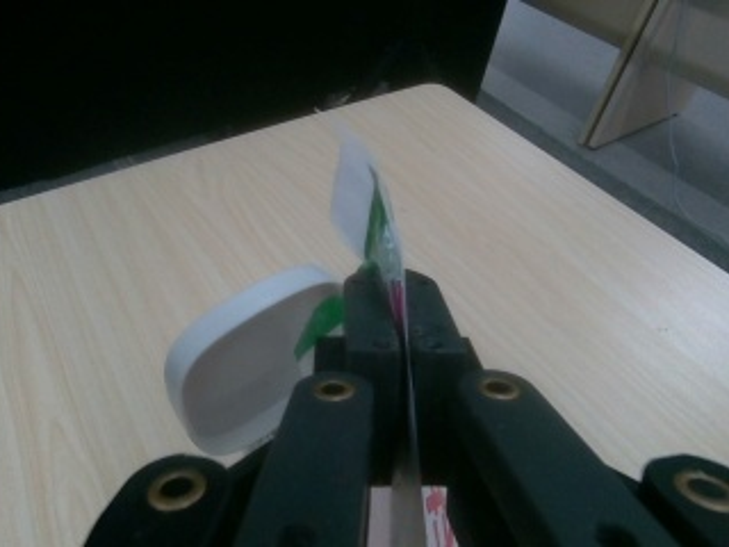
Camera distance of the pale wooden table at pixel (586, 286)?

That's 42.9 cm.

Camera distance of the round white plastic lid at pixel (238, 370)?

That's 17.4 cm.

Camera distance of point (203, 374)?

That's 15.9 cm.

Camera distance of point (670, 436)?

That's 34.3 cm.

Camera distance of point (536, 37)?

That's 230.7 cm.

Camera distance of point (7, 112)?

That's 82.7 cm.

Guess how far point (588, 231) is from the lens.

47.8 cm, roughly.

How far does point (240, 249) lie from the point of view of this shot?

That's 41.7 cm.

